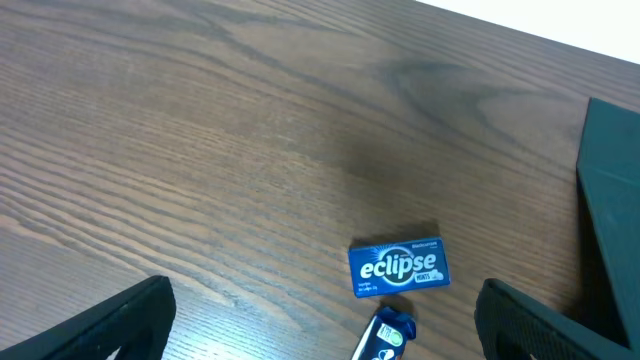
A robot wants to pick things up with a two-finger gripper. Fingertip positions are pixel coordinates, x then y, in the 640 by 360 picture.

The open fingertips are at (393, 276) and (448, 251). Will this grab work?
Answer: No

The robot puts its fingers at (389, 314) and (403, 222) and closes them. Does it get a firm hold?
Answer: No

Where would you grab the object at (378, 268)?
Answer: [[412, 233], [430, 294]]

